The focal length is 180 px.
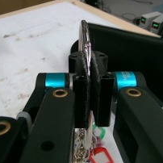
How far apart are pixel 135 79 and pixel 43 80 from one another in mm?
49

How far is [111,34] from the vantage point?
0.292 m

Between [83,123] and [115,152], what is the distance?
0.166 m

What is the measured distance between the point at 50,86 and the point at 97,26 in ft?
0.771

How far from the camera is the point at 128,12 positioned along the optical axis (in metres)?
2.238

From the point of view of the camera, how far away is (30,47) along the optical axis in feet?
1.419

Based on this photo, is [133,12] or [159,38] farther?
[133,12]

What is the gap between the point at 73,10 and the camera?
24.06 inches

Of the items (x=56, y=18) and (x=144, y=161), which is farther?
(x=56, y=18)

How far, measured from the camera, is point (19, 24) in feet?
1.761

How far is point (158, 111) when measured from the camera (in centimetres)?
6.7

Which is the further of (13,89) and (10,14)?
(10,14)

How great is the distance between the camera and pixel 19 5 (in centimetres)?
179.8

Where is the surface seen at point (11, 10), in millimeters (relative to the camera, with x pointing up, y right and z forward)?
(753, -736, 1781)

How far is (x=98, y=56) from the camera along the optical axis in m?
0.109

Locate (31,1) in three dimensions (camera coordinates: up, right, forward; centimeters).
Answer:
(86.7, -53.7, 183.3)

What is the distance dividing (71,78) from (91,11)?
59.5 centimetres
